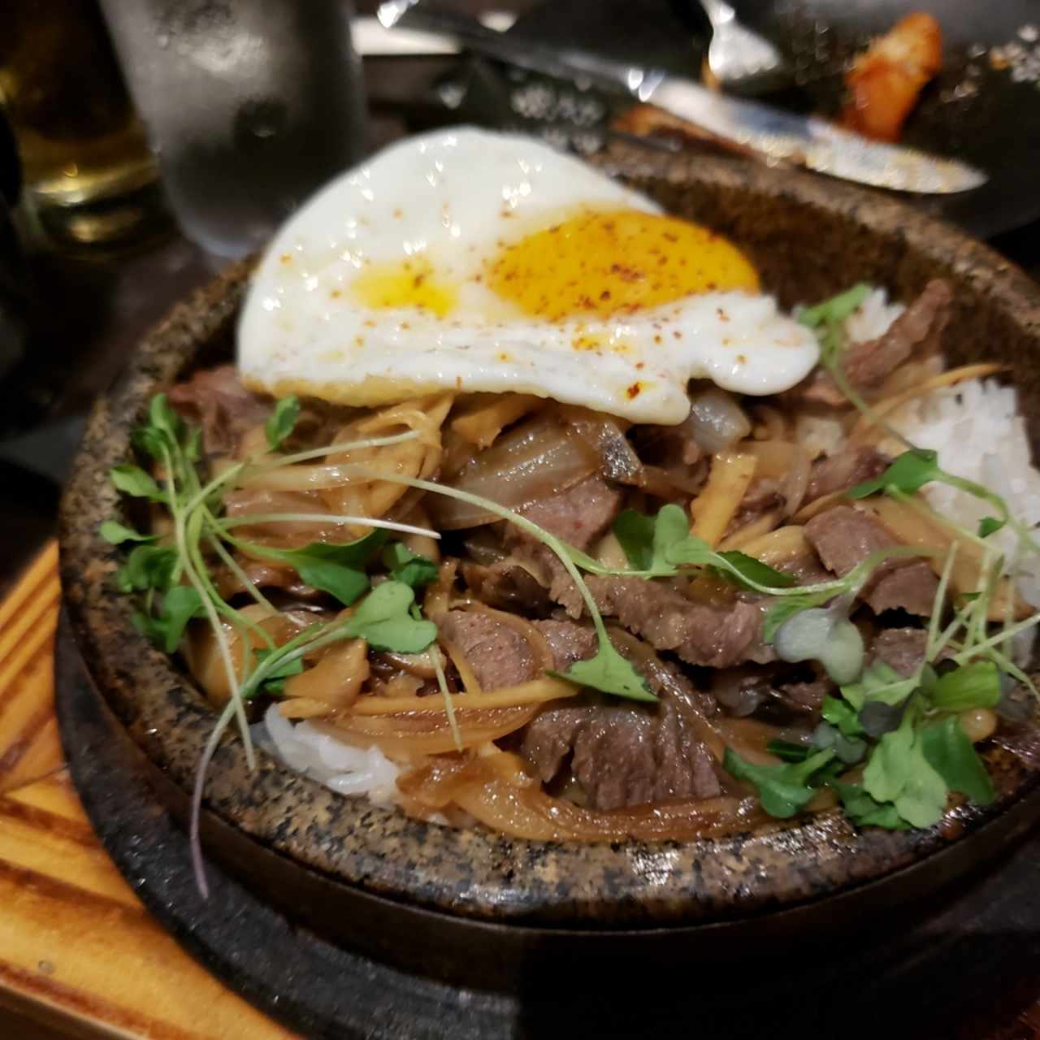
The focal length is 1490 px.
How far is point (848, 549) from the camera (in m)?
0.234
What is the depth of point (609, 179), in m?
0.302
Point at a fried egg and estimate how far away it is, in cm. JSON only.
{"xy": [509, 290], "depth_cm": 27.8}
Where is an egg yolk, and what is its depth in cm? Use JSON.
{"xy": [616, 266], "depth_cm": 27.8}
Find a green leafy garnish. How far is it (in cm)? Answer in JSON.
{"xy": [679, 552], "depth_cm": 23.2}
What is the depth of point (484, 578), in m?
0.246
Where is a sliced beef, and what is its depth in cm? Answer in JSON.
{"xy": [658, 612], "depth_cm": 22.9}
